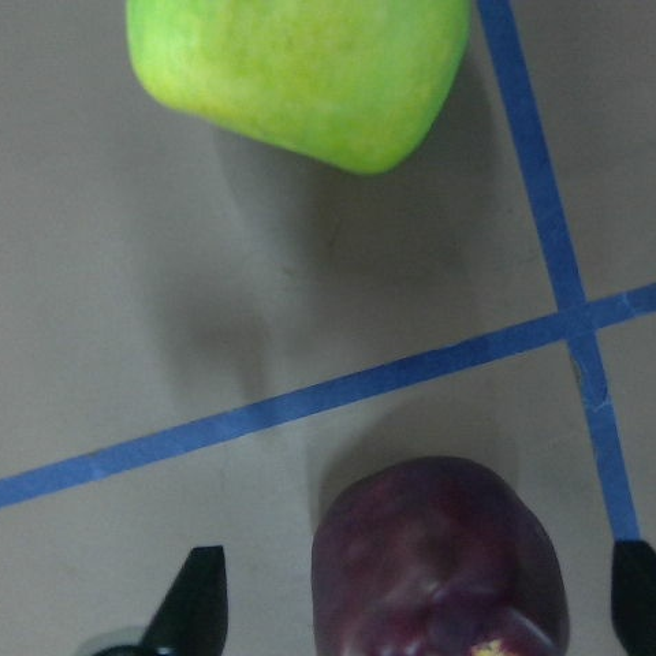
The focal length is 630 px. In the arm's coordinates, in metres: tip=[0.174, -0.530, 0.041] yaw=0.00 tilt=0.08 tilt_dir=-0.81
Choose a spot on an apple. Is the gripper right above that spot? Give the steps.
Apple: pixel (342, 82)
Spot straight below the gripper: (414, 557)
Offset right in the picture ~ -0.015 m
Offset up in the picture ~ 0.113 m
Picture right, in the arm's axes = (cos(yaw), sin(yaw)) = (cos(0.00), sin(0.00)) = (1.000, 0.000)
Picture up, in the arm's axes = (-sin(yaw), cos(yaw)) = (0.000, 1.000)
Move = offset right * picture right + offset up * picture up = -0.015 * (1.000, 0.000) + 0.113 * (0.000, 1.000) = (-0.015, 0.113) m
Goal = tip + move = (0.174, -0.530) + (-0.015, 0.113) = (0.159, -0.417) m
Distance to move = sqrt((-0.015)**2 + 0.113**2) = 0.114 m
Lined up (within 0.02 m)? 0.114 >= 0.02, so no
